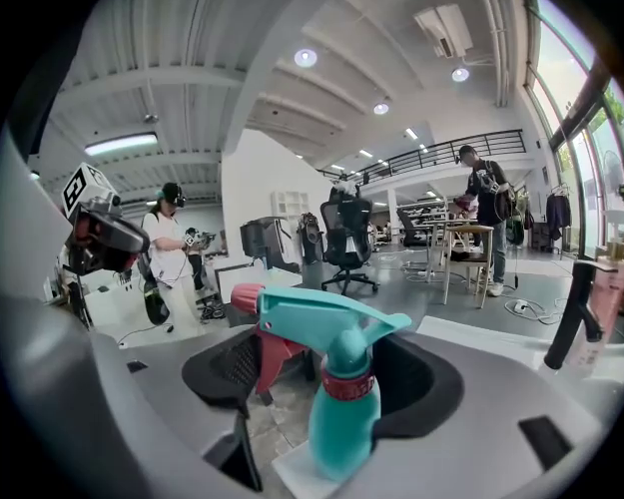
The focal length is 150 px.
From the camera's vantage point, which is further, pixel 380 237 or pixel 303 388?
pixel 380 237

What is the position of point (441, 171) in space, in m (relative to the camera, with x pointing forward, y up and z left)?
(4.046, 2.834, -4.629)

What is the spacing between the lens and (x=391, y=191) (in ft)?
19.108

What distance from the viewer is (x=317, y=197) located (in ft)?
15.063

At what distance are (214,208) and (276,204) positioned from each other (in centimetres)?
289.7

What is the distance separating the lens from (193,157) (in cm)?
240.4

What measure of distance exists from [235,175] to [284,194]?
1492mm

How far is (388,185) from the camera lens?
5.870 meters

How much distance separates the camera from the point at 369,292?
172.4cm

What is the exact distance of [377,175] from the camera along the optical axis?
269.73 inches

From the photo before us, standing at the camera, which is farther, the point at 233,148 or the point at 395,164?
the point at 395,164

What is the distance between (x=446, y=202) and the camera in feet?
14.209

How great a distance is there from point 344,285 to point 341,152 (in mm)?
8095

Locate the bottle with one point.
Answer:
[343, 415]

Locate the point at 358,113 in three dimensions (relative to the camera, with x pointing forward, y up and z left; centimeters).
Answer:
(561.3, 652.8, -219.5)

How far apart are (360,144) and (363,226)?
7.379 m

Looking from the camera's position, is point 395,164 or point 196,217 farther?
point 395,164

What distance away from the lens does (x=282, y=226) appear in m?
2.683
